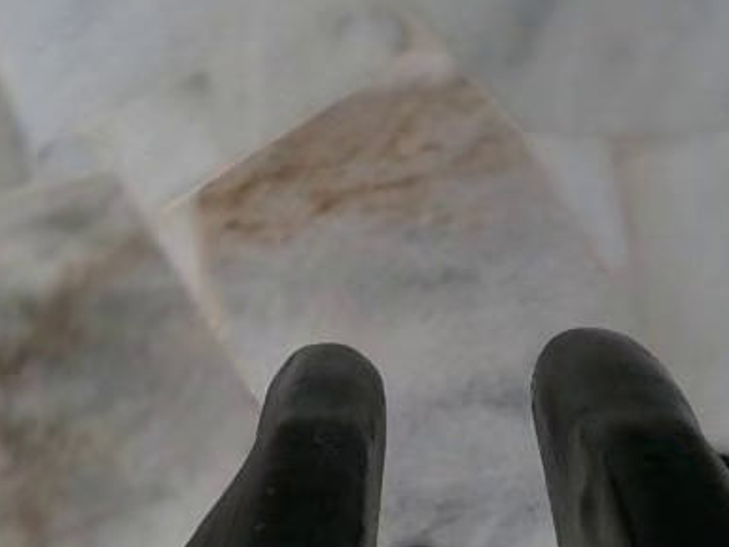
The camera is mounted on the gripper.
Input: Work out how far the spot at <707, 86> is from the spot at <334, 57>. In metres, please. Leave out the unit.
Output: 0.341
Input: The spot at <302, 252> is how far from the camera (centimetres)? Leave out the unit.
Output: 67.4
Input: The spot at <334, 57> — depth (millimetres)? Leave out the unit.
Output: 702
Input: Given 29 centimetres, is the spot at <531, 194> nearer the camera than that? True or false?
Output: false
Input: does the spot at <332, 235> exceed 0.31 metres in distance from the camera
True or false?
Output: true
